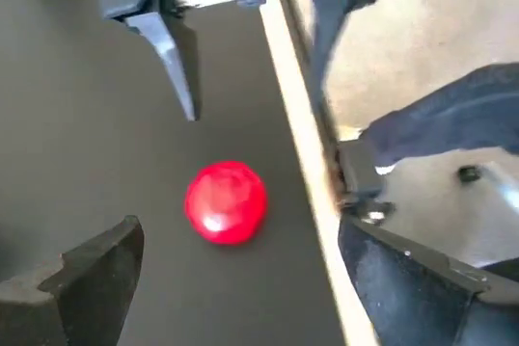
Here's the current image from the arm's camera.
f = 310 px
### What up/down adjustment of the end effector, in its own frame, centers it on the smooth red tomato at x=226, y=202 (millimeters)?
down: 42 millimeters

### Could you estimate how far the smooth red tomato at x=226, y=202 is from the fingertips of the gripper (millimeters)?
121 millimeters

